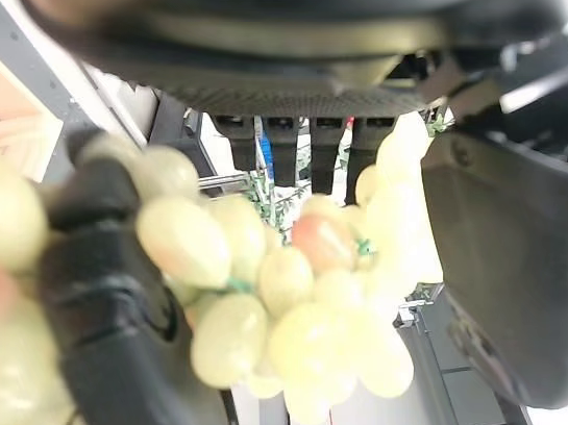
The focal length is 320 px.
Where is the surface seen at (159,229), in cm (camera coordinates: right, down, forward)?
(-3.6, 0.5, 9.5)

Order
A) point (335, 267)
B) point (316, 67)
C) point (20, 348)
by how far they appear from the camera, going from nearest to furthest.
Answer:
1. point (316, 67)
2. point (20, 348)
3. point (335, 267)

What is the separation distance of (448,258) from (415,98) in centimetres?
4.2

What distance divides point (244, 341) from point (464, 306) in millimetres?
64

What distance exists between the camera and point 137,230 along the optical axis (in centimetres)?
9.6

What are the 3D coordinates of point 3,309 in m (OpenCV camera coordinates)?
(-0.073, 0.025, 0.086)

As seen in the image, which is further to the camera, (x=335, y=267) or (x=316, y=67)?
(x=335, y=267)

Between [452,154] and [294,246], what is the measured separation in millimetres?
69

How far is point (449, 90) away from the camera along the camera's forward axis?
55 mm

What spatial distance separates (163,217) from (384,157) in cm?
8.3

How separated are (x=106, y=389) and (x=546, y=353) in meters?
0.10

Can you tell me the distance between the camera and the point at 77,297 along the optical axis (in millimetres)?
86

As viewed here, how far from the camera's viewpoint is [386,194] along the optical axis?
0.401 feet

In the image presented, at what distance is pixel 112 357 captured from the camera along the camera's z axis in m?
0.08

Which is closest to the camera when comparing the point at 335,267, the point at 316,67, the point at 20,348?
the point at 316,67

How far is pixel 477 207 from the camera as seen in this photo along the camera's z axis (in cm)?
6.4

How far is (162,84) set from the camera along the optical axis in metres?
0.06

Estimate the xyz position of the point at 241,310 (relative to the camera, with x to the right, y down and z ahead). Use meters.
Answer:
(-0.014, 0.032, 0.102)

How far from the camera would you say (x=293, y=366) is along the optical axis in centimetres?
10.3

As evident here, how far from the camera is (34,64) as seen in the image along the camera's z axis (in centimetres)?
56.4

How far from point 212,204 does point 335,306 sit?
57 mm

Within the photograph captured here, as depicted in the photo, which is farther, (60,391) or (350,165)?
(350,165)

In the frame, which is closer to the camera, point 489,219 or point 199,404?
point 489,219
